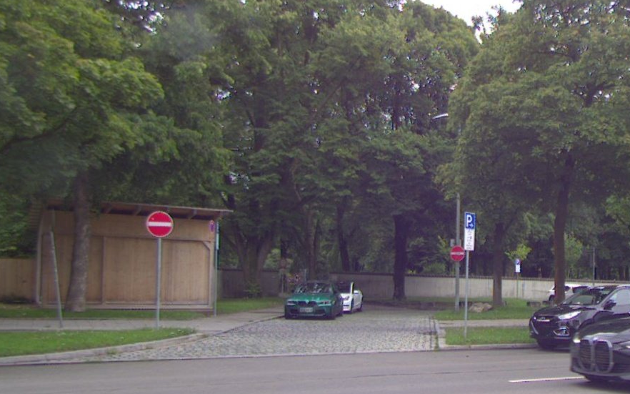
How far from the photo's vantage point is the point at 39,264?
27.1 metres

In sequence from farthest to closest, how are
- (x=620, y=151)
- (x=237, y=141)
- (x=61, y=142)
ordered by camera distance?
1. (x=237, y=141)
2. (x=620, y=151)
3. (x=61, y=142)

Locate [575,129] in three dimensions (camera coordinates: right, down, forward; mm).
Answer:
(7258, -1864, 19044)

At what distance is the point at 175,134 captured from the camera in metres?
20.8

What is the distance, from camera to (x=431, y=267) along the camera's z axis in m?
51.5

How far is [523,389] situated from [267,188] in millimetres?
29967

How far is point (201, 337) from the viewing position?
1732cm

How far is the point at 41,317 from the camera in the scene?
2087cm

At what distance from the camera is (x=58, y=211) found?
27514 millimetres

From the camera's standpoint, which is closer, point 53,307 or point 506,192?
point 506,192

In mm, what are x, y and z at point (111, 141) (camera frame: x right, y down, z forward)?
(-5060, -1286, 19312)

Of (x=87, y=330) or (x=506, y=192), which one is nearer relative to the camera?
(x=87, y=330)

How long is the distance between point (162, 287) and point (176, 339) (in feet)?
38.6

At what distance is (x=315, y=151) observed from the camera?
38.9 metres

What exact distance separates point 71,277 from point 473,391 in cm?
1707

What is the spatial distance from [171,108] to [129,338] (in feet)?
28.8

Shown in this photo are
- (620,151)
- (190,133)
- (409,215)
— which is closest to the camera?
(620,151)

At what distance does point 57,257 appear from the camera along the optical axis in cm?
2741

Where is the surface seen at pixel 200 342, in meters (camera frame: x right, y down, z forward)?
(-2.58, 3.22, 16.65)

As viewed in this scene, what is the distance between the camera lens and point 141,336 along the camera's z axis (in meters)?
16.2

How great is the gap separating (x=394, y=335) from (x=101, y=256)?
1359 centimetres

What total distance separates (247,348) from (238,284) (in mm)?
29854
